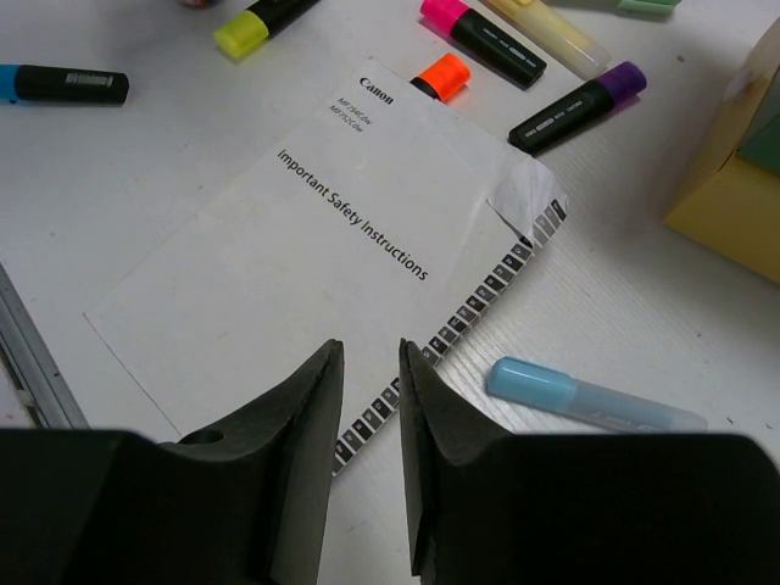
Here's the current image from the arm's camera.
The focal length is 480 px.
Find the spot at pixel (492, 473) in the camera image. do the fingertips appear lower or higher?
higher
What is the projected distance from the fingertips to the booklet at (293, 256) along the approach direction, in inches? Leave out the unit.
4.9
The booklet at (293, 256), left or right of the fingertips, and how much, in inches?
left: 2.2
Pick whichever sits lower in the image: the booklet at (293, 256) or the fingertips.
the fingertips
